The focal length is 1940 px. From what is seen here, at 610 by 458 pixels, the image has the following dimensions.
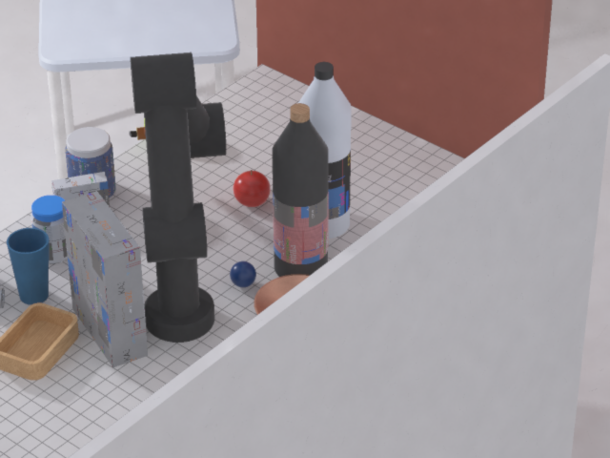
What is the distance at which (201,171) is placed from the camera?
3.380 metres

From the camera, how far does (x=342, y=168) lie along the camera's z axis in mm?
3154

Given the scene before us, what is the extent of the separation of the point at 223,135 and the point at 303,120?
0.138 meters

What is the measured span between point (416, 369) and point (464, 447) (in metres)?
0.310

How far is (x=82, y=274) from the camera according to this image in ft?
9.759

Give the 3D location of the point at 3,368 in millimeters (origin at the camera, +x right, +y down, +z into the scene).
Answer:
(-461, 213, 2971)

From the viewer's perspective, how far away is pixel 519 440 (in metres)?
3.413

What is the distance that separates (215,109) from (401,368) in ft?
1.639

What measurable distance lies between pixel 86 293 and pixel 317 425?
1.433 feet

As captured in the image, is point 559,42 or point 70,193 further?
point 559,42

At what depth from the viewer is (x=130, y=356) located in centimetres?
298.2

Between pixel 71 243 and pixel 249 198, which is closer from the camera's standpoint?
pixel 71 243

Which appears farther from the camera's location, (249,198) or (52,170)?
(52,170)

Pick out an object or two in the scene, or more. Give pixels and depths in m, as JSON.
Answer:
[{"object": "box", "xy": [105, 278], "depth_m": 2.869}, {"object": "cup", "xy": [30, 263], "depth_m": 3.036}]

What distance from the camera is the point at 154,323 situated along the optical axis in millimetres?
3012

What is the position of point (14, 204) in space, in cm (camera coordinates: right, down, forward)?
(-68.2, -5.7, 456.7)

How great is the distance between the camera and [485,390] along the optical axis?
3217mm

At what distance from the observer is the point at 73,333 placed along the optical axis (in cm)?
301.5
